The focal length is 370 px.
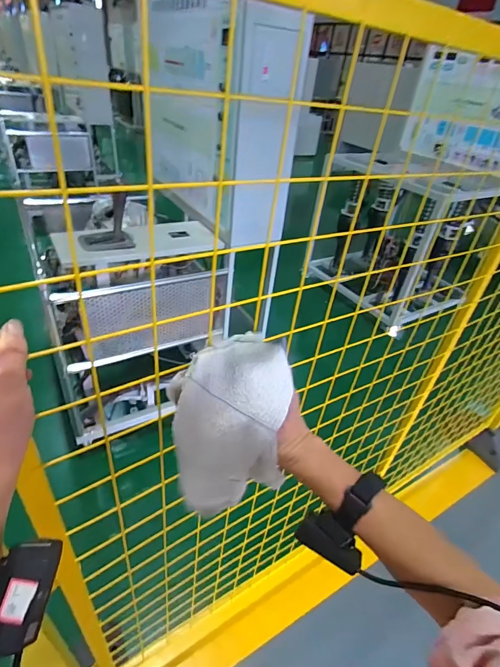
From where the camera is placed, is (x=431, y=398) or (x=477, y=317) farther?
(x=431, y=398)

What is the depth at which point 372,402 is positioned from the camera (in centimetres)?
84.4

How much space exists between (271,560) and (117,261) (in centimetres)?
108.7

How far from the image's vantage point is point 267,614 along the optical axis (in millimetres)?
1178

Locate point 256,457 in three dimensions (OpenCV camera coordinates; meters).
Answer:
(0.007, 0.145, 0.433)

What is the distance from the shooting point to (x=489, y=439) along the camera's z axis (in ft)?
5.78

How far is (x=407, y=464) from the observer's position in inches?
52.91

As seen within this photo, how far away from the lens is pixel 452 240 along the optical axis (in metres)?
2.52

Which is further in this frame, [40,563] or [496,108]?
[496,108]

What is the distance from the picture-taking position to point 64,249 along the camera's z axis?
126.8 centimetres

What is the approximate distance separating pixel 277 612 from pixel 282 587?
8.8 centimetres

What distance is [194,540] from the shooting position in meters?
0.73

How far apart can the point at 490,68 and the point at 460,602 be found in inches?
110.11

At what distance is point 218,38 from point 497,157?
6.625ft

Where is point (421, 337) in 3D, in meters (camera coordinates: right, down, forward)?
(0.376, 0.009, 0.810)

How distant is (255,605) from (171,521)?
787mm

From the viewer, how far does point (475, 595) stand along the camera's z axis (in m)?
0.31

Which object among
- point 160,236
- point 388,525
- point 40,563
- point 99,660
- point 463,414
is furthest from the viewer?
point 160,236

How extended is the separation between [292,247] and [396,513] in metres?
2.55

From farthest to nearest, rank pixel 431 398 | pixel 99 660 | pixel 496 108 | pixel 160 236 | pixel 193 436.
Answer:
pixel 496 108, pixel 160 236, pixel 431 398, pixel 99 660, pixel 193 436

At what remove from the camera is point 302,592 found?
1.16 metres

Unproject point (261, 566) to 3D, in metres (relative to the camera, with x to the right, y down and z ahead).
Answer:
(0.035, 0.696, 1.105)

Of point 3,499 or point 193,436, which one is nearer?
point 3,499
